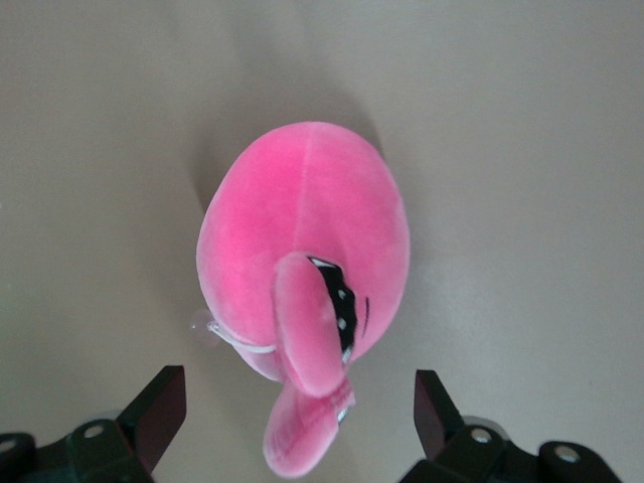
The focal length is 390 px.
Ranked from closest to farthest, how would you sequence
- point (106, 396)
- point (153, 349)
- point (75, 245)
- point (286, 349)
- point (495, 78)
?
point (286, 349) → point (495, 78) → point (75, 245) → point (153, 349) → point (106, 396)

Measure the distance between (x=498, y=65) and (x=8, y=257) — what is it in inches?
18.24

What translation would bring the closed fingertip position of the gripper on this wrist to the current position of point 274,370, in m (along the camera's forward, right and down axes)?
(0.055, -0.018, 0.008)

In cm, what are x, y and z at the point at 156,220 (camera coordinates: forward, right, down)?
(34.4, -14.9, -2.2)

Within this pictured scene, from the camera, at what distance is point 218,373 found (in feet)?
1.376

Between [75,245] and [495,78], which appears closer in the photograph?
[495,78]

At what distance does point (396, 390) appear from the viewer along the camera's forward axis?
1.329ft

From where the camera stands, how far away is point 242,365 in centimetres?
41.1

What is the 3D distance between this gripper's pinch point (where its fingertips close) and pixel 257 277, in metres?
0.067

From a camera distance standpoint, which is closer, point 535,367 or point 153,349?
point 535,367

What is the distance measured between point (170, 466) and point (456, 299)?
427 mm

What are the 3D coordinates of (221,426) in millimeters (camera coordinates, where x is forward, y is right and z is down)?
(458, -122, 213)

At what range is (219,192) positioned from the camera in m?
0.241

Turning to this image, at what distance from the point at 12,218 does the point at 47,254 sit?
4.2 cm

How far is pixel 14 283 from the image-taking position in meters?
0.392

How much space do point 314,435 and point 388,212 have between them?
125 millimetres

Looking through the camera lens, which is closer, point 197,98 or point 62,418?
point 197,98

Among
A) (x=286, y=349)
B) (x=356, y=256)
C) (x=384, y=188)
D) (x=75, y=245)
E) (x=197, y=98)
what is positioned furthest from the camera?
(x=75, y=245)

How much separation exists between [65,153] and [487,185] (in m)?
0.346

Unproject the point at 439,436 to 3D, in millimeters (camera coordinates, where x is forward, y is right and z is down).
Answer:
(117, 35, 58)

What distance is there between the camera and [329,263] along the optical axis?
0.187 metres

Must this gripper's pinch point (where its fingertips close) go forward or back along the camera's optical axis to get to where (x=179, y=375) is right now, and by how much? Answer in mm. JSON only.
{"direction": "back", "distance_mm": 20}

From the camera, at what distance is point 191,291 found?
374 mm

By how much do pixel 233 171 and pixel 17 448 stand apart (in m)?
0.174

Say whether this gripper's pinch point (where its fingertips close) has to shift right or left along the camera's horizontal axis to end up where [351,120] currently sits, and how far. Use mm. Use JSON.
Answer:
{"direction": "right", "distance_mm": 30}

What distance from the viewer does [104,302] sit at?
391 millimetres

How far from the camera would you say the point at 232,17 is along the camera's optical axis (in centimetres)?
26.8
